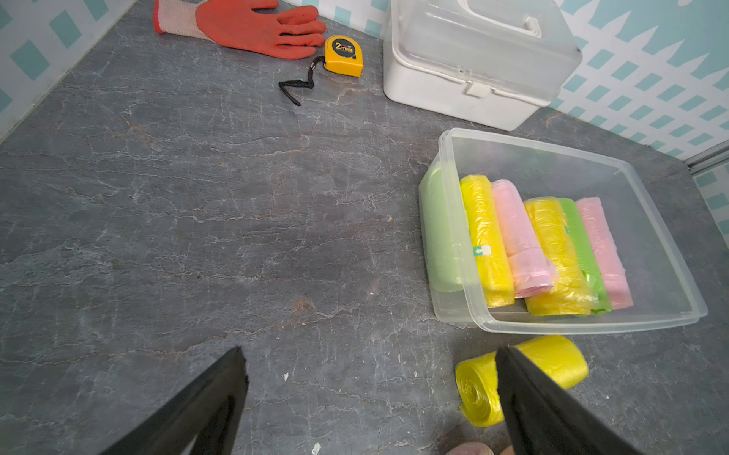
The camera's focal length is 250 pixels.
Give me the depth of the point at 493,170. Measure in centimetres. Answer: 33.2 cm.
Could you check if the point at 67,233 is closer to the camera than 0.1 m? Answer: No.
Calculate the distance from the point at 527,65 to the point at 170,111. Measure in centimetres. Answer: 46.1 cm.
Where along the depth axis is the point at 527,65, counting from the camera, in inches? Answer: 13.8 in.
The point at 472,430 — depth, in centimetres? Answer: 25.1 cm.
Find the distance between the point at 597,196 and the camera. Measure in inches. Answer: 14.8 in.
